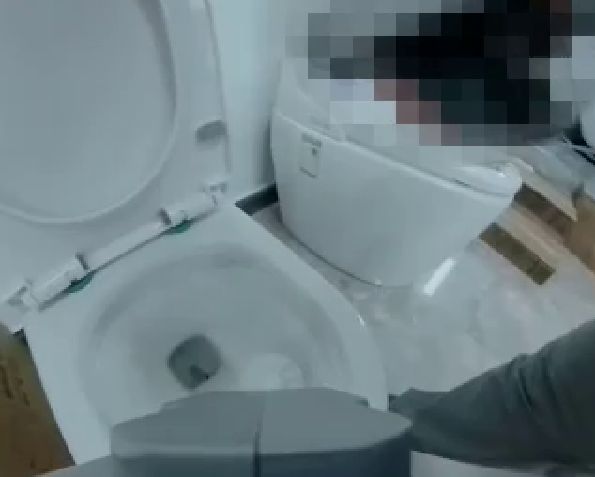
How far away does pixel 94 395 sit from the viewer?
234 millimetres

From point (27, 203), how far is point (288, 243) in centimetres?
80.3

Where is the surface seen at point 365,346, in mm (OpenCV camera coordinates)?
(79, 120, 303)

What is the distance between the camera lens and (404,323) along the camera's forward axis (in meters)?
0.810

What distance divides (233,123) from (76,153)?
1.929 ft

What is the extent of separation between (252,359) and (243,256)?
17.8 cm

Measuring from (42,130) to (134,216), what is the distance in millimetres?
152

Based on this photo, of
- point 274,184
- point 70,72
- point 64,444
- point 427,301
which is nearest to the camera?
point 70,72

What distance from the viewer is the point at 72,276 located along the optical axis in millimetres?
284

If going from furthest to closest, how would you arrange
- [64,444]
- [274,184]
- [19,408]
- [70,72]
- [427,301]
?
[274,184] > [427,301] > [64,444] > [19,408] > [70,72]

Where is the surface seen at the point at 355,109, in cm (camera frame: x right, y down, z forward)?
(13.2, -29.0, 63.3)

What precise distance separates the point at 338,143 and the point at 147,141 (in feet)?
1.479

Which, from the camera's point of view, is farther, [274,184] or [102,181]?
[274,184]

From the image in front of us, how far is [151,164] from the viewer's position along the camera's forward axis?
316 millimetres

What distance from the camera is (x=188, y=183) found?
1.219 feet

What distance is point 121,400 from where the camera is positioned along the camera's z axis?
28.2 centimetres

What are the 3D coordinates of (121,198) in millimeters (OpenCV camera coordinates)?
(-206, -55, 303)

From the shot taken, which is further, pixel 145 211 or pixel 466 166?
pixel 466 166

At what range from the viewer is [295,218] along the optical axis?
929 mm

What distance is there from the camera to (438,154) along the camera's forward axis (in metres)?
0.572

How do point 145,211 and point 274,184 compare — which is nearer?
point 145,211

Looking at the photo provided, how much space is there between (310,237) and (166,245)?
0.594 meters

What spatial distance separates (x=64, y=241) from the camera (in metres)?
0.270
